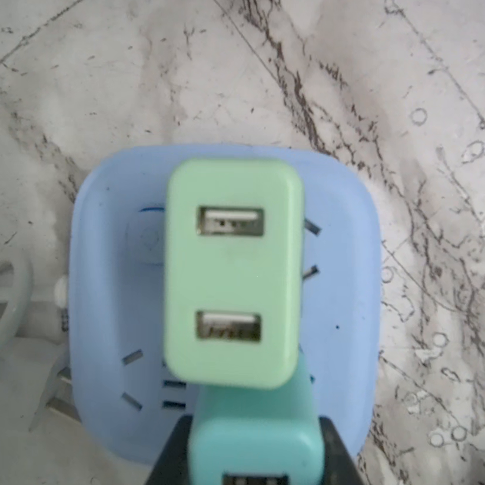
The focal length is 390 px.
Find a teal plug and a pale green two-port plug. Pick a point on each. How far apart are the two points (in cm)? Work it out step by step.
Teal plug: pixel (255, 445), depth: about 7.3 cm
Pale green two-port plug: pixel (236, 202), depth: about 7.1 cm
Gap in the image plane: about 4.2 cm
Depth gap = 7.3 - 7.1 = 0.2 cm
Straight-line distance = sqrt(gap in the image plane^2 + depth gap^2) = sqrt(4.2^2 + 0.2^2) = 4.2 cm
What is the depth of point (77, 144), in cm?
15.6
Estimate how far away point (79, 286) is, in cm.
12.5
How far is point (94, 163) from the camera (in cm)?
15.5
